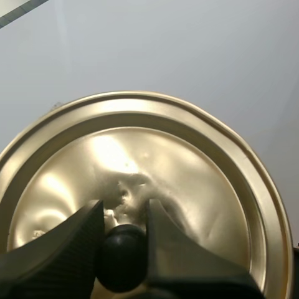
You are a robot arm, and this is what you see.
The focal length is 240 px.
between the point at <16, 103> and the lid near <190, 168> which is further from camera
The point at <16, 103>
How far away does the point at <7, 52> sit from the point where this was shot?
42.7 cm
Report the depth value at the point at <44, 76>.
44.6 cm
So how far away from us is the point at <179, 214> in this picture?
14.2 cm
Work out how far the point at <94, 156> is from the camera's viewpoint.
14.9 cm
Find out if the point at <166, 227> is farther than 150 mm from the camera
No
